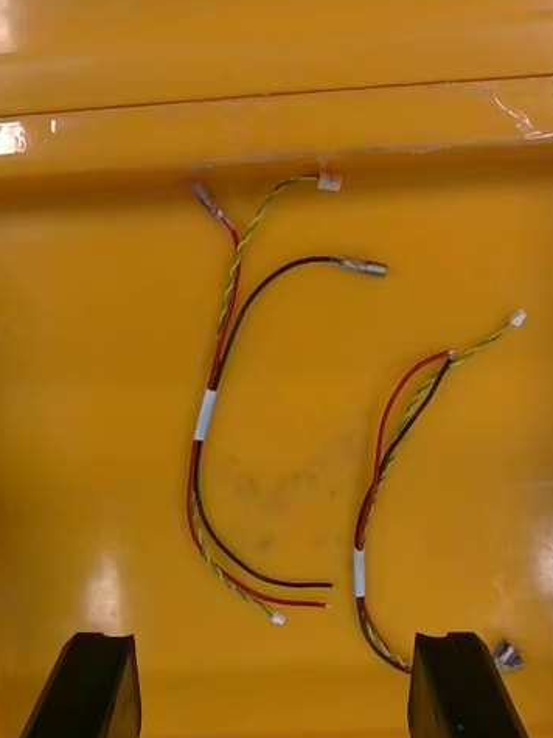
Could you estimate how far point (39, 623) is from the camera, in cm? 29.0
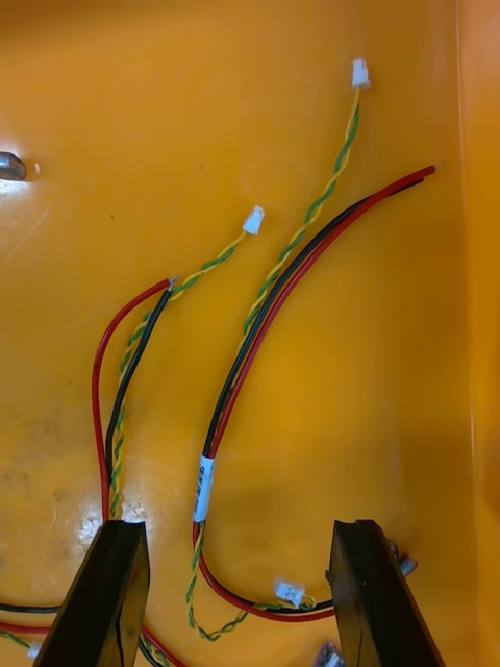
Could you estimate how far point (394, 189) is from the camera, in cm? 10.3
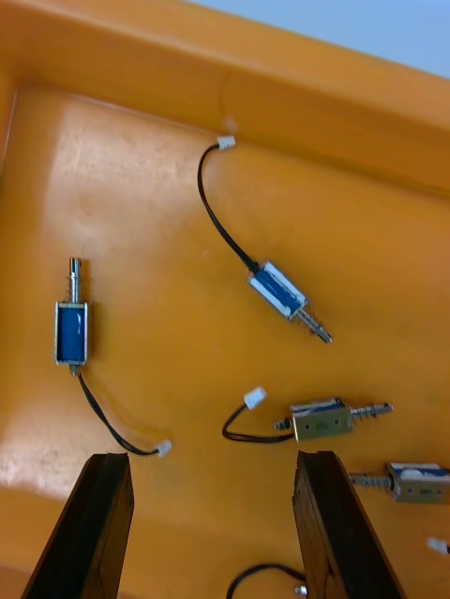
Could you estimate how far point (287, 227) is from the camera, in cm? 18.8
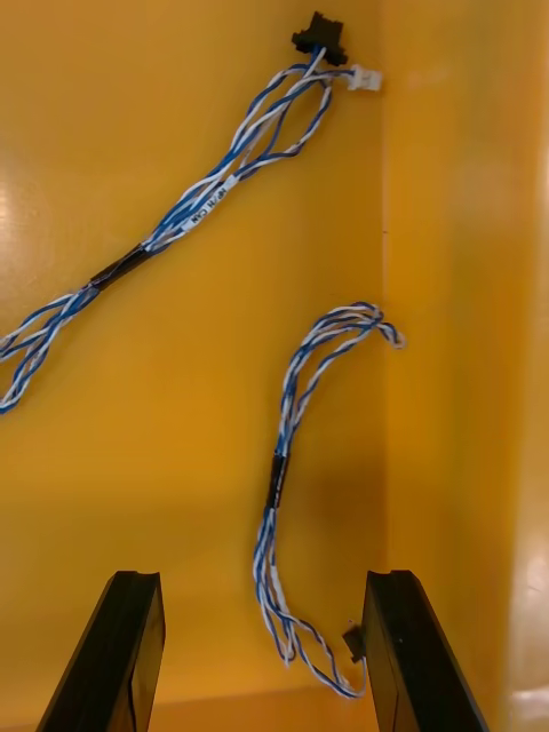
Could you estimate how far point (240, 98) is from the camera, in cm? 12.8
